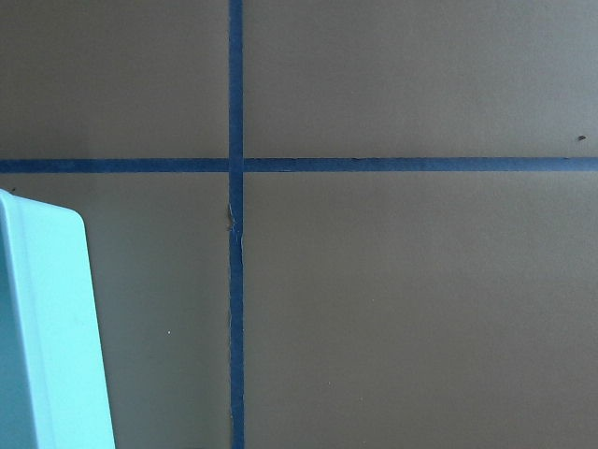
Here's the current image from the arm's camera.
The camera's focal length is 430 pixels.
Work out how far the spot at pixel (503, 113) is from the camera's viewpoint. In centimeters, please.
The depth is 32 centimeters.
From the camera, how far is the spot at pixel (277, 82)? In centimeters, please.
Somewhere near 31 centimeters.
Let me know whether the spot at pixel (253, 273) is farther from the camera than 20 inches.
No
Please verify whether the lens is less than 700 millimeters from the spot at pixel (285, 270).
Yes
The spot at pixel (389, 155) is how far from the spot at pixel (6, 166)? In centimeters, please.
approx 27 centimeters
